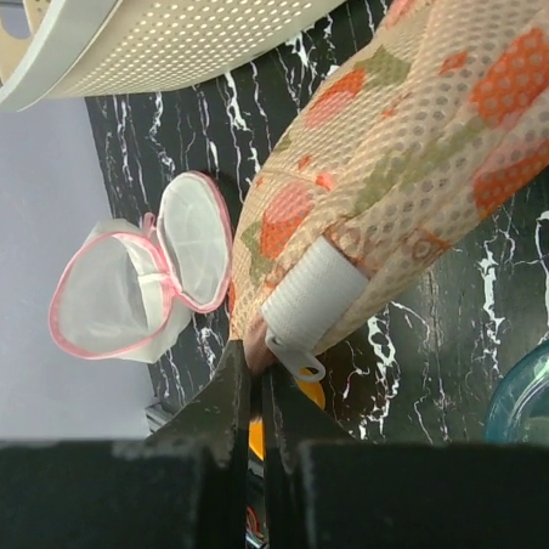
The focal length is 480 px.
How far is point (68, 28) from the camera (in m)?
0.239
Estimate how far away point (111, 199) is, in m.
0.771
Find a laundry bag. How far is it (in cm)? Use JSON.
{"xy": [130, 292], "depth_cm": 71.5}
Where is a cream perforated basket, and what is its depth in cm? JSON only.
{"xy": [92, 44], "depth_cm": 27.8}
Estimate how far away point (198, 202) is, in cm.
52.8
